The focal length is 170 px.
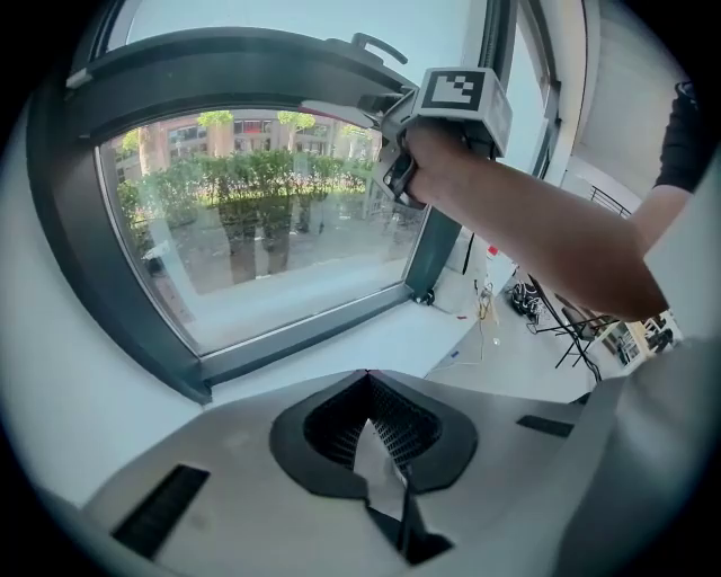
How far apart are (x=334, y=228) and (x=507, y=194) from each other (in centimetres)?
45.7

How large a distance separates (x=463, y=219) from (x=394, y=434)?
176 mm

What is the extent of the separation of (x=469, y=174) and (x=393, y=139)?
0.084 meters

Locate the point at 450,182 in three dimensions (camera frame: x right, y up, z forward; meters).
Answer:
(0.076, 0.093, 0.126)

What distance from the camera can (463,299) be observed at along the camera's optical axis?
72.0cm

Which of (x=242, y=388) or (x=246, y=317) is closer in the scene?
(x=242, y=388)

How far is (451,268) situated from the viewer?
2.327 feet

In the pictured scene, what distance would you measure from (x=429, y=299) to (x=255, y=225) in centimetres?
74.0

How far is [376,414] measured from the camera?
0.094 meters

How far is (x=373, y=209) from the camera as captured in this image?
0.523 m

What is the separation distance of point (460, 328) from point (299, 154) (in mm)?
874

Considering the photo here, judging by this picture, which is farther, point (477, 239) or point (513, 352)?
point (513, 352)

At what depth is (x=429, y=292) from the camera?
769mm

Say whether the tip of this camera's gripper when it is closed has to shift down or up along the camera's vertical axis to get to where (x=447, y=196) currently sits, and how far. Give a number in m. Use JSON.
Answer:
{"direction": "up", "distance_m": 0.138}

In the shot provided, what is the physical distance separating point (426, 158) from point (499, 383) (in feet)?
4.596

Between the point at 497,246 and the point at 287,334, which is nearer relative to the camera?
the point at 497,246

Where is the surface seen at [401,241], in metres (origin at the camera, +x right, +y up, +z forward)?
(0.160, 0.195, 0.697)

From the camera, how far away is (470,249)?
0.641 m

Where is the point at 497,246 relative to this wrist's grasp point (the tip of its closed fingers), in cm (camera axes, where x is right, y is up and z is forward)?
(11.3, 9.1, 1.9)

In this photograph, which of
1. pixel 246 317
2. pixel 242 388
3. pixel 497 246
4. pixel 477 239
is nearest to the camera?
pixel 497 246

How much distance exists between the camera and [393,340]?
62.1cm

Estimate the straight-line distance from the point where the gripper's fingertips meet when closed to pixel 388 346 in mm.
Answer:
520

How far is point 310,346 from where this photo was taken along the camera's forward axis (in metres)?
0.542

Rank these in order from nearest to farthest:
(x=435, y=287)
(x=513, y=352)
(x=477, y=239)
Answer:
(x=477, y=239)
(x=435, y=287)
(x=513, y=352)

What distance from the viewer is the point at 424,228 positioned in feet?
2.151

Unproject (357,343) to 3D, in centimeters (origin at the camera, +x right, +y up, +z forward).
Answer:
(-2.1, -19.7, 58.8)

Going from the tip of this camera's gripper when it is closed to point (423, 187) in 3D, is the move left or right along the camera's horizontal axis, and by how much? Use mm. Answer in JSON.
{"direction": "right", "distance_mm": 54}
